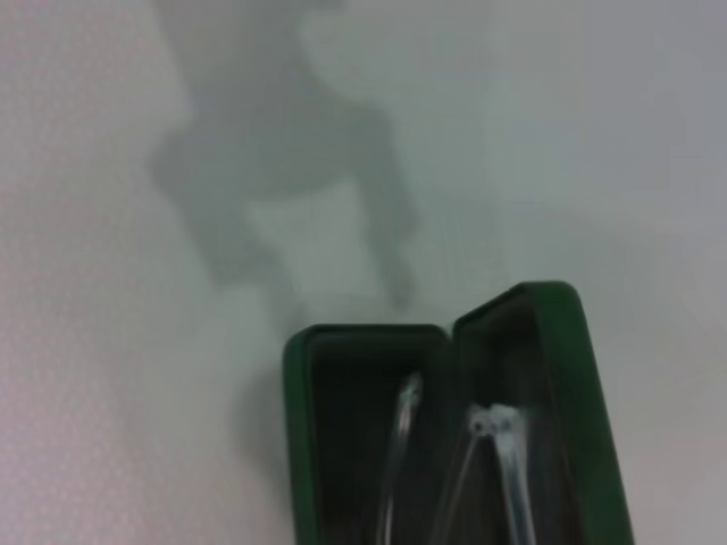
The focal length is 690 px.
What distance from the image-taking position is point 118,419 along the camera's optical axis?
0.231 metres

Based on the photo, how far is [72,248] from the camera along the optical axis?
240 mm

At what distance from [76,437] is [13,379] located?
0.027 meters

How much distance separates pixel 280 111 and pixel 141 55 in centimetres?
5.7

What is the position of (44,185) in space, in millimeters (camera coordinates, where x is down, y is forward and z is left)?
(-31, 242, 114)

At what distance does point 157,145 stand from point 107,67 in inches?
1.38

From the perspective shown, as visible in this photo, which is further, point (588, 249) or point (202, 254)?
point (588, 249)

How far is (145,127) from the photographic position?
0.264 m

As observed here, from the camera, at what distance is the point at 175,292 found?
252mm

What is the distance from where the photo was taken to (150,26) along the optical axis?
27.6 cm

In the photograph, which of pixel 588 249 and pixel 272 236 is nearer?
pixel 272 236

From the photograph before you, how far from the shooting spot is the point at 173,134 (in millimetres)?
267

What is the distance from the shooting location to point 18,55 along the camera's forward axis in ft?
0.820

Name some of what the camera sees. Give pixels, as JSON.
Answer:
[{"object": "clear glasses", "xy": [511, 446]}]

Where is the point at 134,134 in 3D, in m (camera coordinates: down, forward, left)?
(-0.053, 0.261, 0.089)

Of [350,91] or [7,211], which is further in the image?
[350,91]

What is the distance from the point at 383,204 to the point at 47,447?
159 mm

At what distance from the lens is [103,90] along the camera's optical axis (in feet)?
0.855
